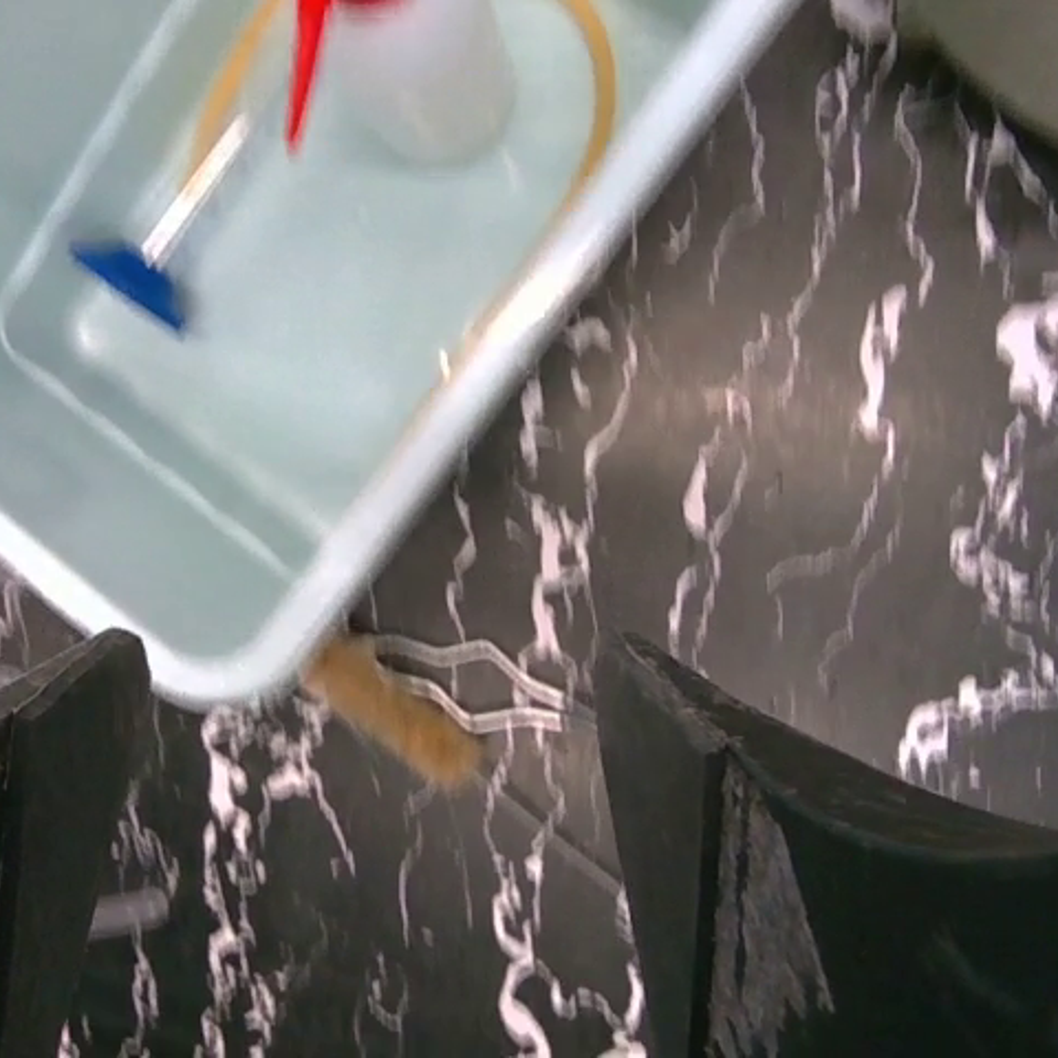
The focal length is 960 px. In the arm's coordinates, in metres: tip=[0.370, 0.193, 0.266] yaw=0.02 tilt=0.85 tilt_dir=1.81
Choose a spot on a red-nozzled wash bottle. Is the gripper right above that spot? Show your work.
Red-nozzled wash bottle: at (422, 71)
Spot straight below the gripper: (533, 551)
Offset right in the picture ≈ -0.024 m
Offset up in the picture ≈ 0.154 m
Picture right, in the arm's axes = (cos(yaw), sin(yaw)) = (cos(0.02), sin(0.02)) = (1.000, 0.020)
Picture up, in the arm's axes = (-sin(yaw), cos(yaw)) = (-0.020, 1.000)
Move = offset right × picture right + offset up × picture up = -0.024 × (1.000, 0.020) + 0.154 × (-0.020, 1.000) = (-0.027, 0.154) m
Target = tip + move = (0.370, 0.193) + (-0.027, 0.154) = (0.343, 0.347) m
Distance to move = √((-0.027)² + 0.154²) = 0.156 m
Lined up (within 0.02 m)? 0.156 ≥ 0.02, so no
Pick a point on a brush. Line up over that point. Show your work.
Brush: at (382, 710)
Spot straight below the gripper: (533, 551)
Offset right in the picture ≈ -0.059 m
Offset up in the picture ≈ -0.064 m
Picture right, in the arm's axes = (cos(yaw), sin(yaw)) = (cos(0.02), sin(0.02)) = (1.000, 0.020)
Picture up, in the arm's axes = (-sin(yaw), cos(yaw)) = (-0.020, 1.000)
Move = offset right × picture right + offset up × picture up = -0.059 × (1.000, 0.020) + (-0.064) × (-0.020, 1.000) = (-0.058, -0.065) m
Target = tip + move = (0.370, 0.193) + (-0.058, -0.065) = (0.312, 0.128) m
Distance to move = √((-0.058)² + (-0.065)²) = 0.087 m
Lined up before the move (within 0.02 m)? 0.087 ≥ 0.02, so no
